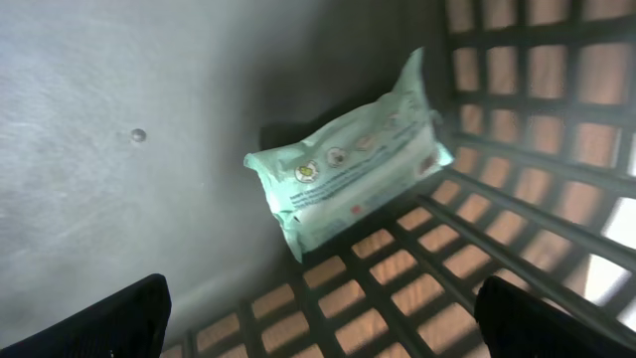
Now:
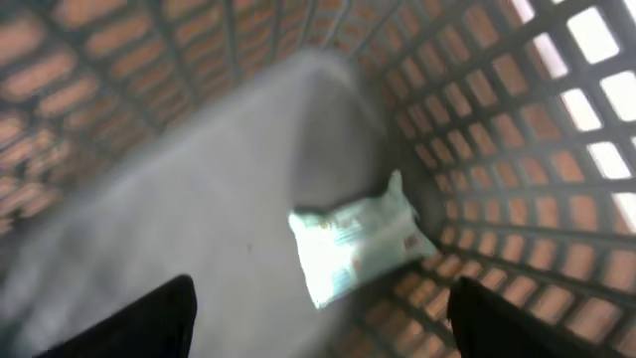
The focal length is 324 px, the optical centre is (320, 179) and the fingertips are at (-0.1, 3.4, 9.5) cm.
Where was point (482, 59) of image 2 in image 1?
out of view
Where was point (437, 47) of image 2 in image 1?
out of view
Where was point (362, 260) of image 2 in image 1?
[364, 203]
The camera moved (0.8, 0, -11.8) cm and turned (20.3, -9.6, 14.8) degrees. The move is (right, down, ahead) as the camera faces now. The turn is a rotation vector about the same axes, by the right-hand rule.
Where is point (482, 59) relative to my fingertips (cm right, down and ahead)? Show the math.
Same point in image 1: out of view, so can't triangulate
Depth by eye ≈ 20.9 cm
Right of the camera ≈ 10.6 cm
Down from the camera ≈ -7.9 cm
Offset = (right, down, depth) - fingertips = (10.6, -7.9, 20.9) - (-0.1, 3.4, 9.5) = (10.7, -11.3, 11.4) cm
Between the fingers? no
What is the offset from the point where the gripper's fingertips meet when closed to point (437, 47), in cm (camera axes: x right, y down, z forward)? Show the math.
Same point in image 1: out of view, so can't triangulate
Depth by eye ≈ 23.0 cm
Right of the camera ≈ 8.4 cm
Down from the camera ≈ -9.5 cm
Offset = (right, down, depth) - fingertips = (8.4, -9.5, 23.0) - (-0.1, 3.4, 9.5) = (8.5, -12.9, 13.5) cm
Between the fingers? no
